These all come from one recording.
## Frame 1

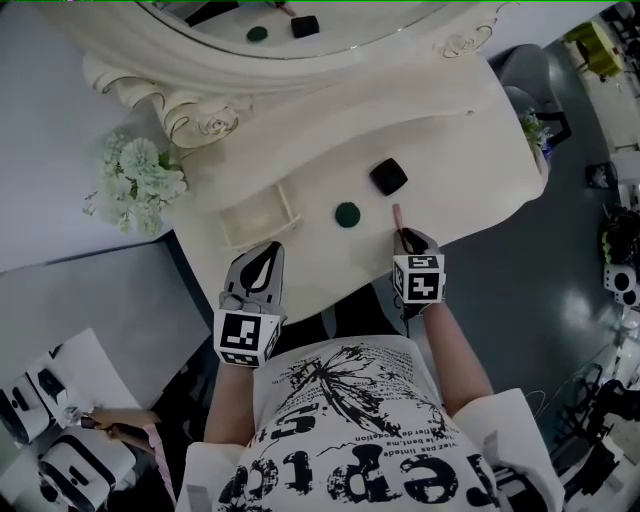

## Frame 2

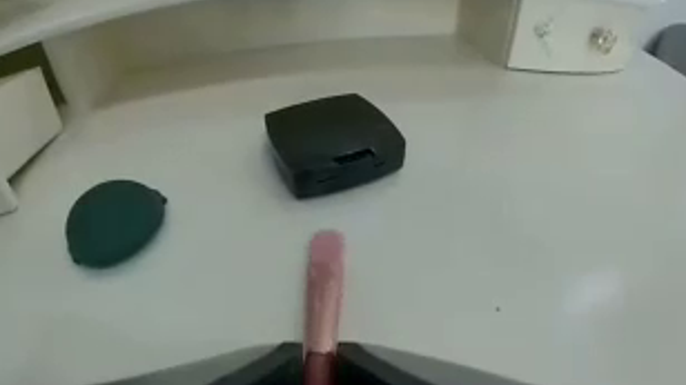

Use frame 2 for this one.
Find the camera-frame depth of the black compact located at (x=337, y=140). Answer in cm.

The black compact located at (x=337, y=140) sits 17.3 cm from the camera.

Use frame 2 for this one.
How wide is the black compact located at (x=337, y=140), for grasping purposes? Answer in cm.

Width-wise, the black compact located at (x=337, y=140) comes in at 6.7 cm.

